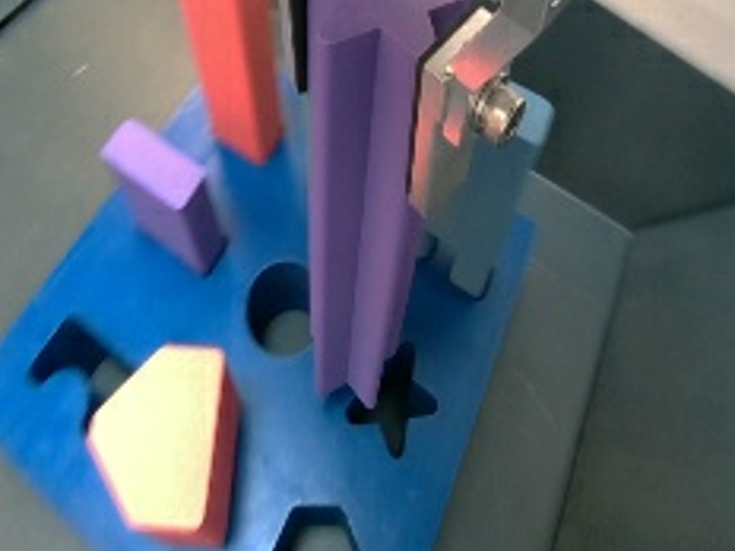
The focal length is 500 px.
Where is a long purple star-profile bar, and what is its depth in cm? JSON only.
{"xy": [372, 26], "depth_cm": 11.9}
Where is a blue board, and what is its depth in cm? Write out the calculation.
Position in the image: (296, 448)
Endpoints: (56, 270), (455, 477)
Apparent size = √((455 − 56)² + (477 − 270)²) = 449 px
Actual size ≈ 23.1 cm
Distance = focal length × actual size / apparent size = 500 × 23.1 / 449 = 25.7 cm
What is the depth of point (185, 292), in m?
0.27
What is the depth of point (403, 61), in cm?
11.8
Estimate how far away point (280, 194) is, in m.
0.30
